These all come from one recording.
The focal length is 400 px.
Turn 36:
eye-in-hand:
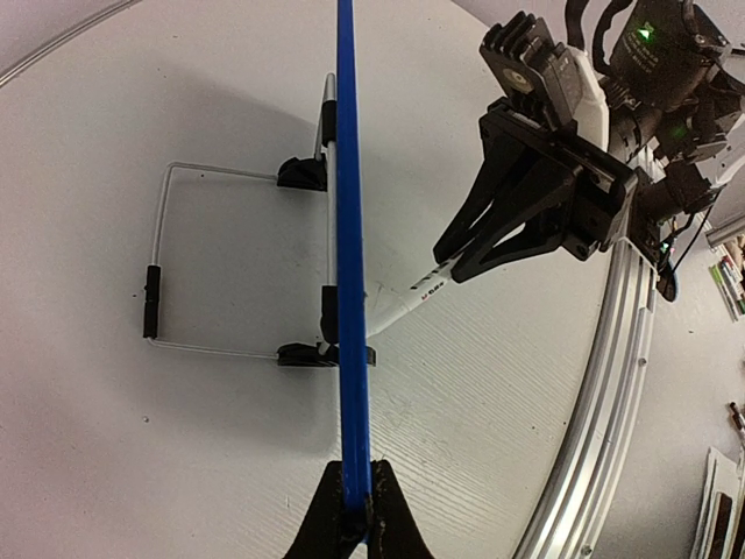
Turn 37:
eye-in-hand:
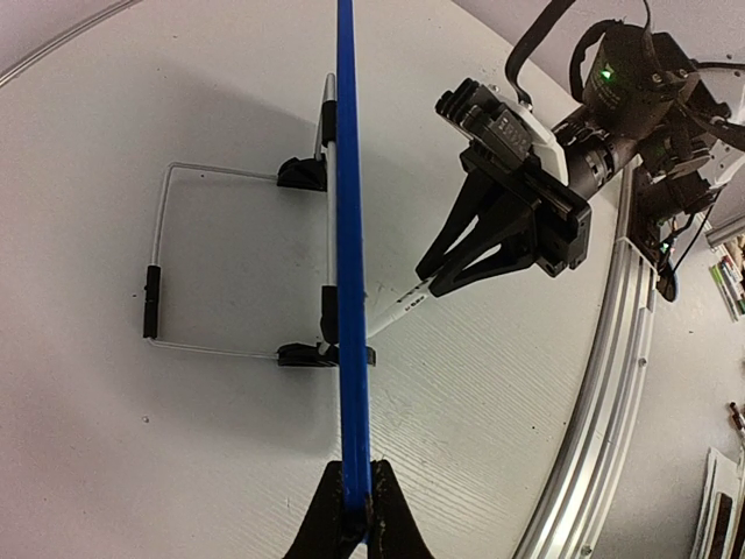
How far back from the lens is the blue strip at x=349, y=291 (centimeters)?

8.7 cm

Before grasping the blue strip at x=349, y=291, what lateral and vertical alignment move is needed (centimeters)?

0.3 cm to the left and 4.6 cm up

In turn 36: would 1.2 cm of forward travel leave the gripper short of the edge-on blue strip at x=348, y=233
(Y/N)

Y

